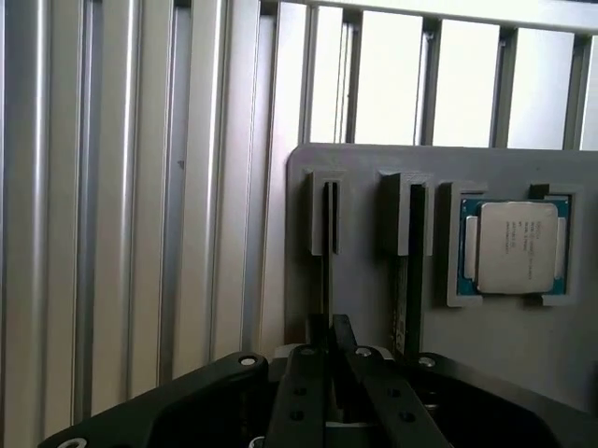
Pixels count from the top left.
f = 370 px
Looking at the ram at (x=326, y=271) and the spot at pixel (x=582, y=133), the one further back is the spot at pixel (x=582, y=133).
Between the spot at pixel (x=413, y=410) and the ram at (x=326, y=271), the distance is 83 millimeters.
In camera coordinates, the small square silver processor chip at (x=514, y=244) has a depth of 166 millimeters.
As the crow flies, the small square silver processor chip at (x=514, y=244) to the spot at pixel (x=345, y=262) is 77 millimeters.
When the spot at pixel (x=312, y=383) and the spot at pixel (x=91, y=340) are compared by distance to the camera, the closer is the spot at pixel (x=312, y=383).
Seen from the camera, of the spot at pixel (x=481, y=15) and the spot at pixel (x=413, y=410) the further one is the spot at pixel (x=481, y=15).
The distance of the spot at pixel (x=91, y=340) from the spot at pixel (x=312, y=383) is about 138 millimeters.
